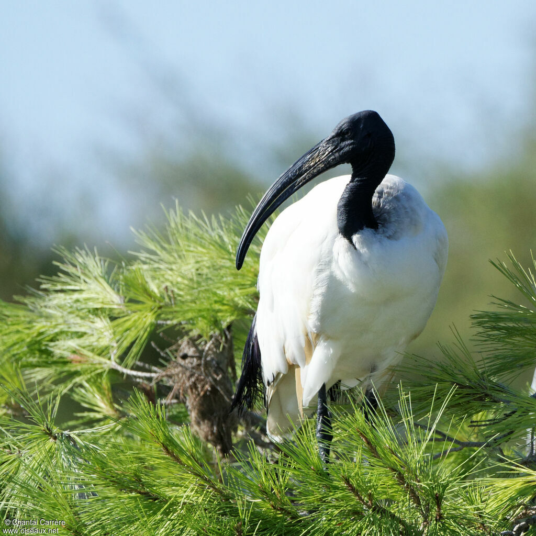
From where the picture was taken, the sacred ibis at (x=336, y=276) is about 0.997 metres away.
From where the picture was taken, point (x=380, y=151) is about 0.994 metres away.
From where the picture was taken, point (x=322, y=211) is about 1.035 metres away.
From where the picture was taken, point (x=353, y=367) is about 1.095 metres away.
